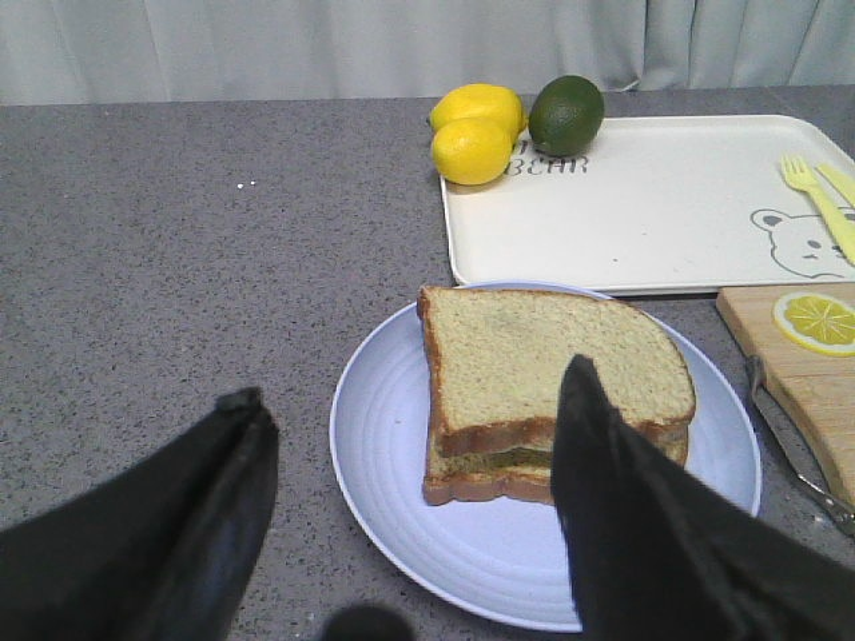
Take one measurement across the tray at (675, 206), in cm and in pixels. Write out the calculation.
True span ≈ 31.3 cm
Edge pixels: (444, 211), (809, 200)
Apparent span = √((809 − 444)² + (211 − 200)²) = 365 px
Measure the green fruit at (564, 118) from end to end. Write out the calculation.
True span ≈ 7.4 cm
Edge pixels: (547, 153), (584, 79)
Apparent span = √((584 − 547)² + (153 − 79)²) = 83 px
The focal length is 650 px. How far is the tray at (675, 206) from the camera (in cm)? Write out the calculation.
Depth = focal length × true span ÷ apparent span = 650 × 31.3 ÷ 365 = 55.7 cm
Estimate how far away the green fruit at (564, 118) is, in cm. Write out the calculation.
Depth = focal length × true span ÷ apparent span = 650 × 7.4 ÷ 83 = 58.0 cm
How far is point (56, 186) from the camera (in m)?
0.59
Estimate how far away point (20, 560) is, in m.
0.07
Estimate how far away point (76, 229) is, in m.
0.54
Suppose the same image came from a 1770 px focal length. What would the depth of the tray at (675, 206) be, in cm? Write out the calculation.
Depth = focal length × true span ÷ apparent span = 1770 × 31.3 ÷ 365 = 151.8 cm
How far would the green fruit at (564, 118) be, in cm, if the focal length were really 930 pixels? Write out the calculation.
Depth = focal length × true span ÷ apparent span = 930 × 7.4 ÷ 83 = 82.9 cm
